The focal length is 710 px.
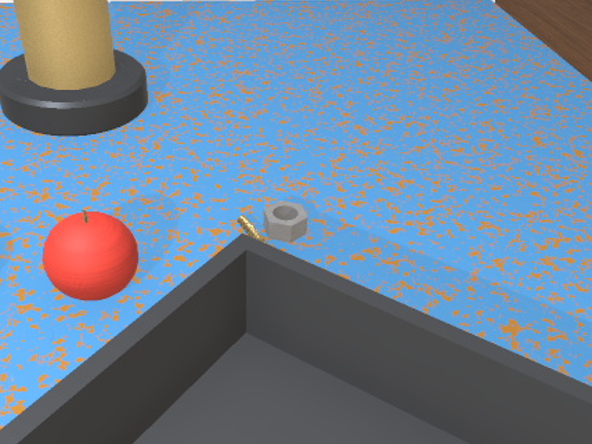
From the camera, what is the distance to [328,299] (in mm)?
421

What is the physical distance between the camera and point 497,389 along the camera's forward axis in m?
0.382

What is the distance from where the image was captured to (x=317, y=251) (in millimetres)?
565

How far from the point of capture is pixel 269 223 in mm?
565

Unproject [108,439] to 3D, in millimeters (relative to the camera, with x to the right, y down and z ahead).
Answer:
(-101, 117, 382)

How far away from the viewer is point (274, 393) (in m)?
0.440

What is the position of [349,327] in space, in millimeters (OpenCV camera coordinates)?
(32, 63, 423)

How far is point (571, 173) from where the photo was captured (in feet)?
2.248

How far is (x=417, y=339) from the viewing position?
0.397 m

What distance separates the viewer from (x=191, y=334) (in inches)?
16.49

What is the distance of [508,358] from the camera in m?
0.374
